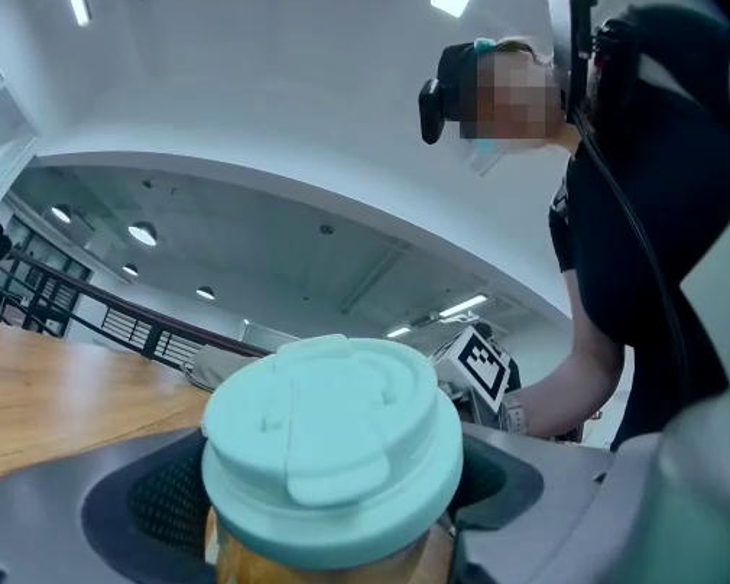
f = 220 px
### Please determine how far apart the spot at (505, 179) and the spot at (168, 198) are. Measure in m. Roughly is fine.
About 5.3 m apart.

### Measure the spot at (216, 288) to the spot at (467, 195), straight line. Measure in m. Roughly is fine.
Just about 6.0 m.

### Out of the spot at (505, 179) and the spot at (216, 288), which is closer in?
I'd say the spot at (505, 179).

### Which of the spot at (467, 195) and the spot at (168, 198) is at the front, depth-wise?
Pretty sure it's the spot at (467, 195).

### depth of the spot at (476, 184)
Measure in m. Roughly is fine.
Depth: 2.2 m.

